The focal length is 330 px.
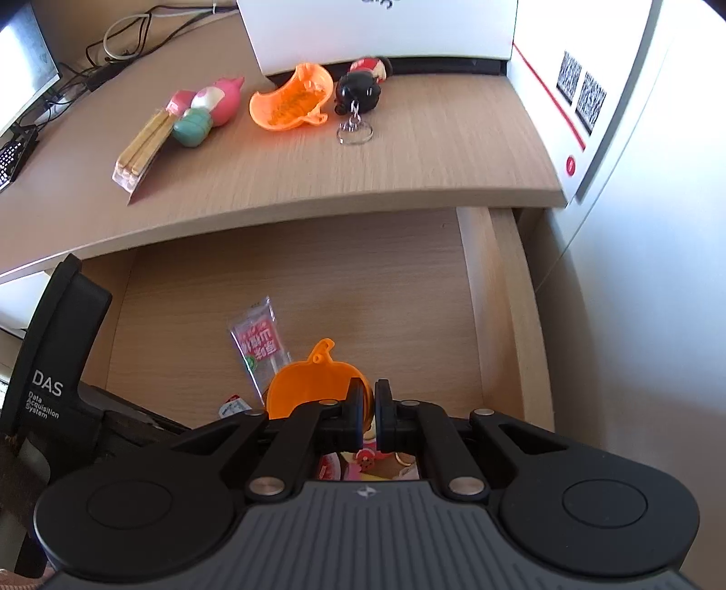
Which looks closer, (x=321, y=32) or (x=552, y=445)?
(x=552, y=445)

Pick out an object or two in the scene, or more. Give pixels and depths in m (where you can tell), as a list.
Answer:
- pink toy [213, 109]: 0.211 m
- black doll keychain [357, 88]: 0.198 m
- orange pumpkin-half shell [313, 381]

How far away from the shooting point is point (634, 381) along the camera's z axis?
126 millimetres

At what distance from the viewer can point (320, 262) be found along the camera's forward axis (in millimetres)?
310

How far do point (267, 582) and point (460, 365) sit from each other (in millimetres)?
239

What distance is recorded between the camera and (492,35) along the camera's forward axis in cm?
18.4

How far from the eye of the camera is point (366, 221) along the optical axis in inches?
12.70

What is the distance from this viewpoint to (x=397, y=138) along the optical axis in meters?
0.20

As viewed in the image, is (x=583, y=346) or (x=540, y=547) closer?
(x=540, y=547)

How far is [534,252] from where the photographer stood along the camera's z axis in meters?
0.24

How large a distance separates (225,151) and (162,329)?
0.644 ft

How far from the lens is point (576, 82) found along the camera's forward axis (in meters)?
0.13

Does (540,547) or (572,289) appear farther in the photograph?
(572,289)

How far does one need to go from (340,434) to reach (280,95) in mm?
229

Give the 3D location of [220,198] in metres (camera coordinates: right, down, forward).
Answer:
(-0.094, -0.068, 0.200)

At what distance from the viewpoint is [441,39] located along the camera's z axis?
0.20 metres

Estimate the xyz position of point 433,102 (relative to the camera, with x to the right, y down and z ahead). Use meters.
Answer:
(0.052, -0.150, 0.219)

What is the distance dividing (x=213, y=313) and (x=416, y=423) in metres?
0.27
